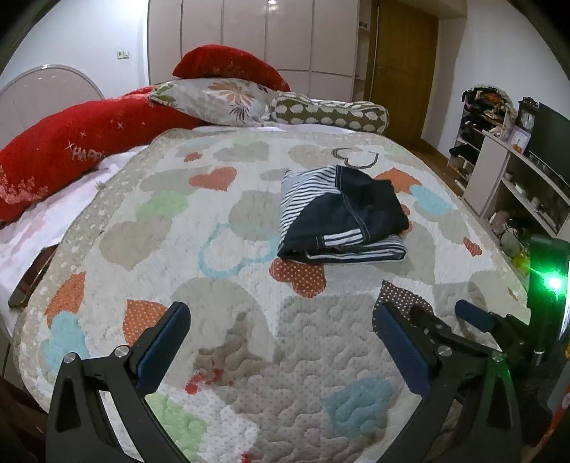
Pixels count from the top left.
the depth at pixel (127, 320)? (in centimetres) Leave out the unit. 16.9
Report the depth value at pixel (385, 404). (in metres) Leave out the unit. 0.126
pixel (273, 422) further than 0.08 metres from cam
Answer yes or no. Yes
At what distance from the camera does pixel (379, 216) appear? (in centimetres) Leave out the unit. 23.1
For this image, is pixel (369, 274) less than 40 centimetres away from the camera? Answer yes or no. Yes
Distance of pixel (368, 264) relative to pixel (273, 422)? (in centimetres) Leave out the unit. 19.1
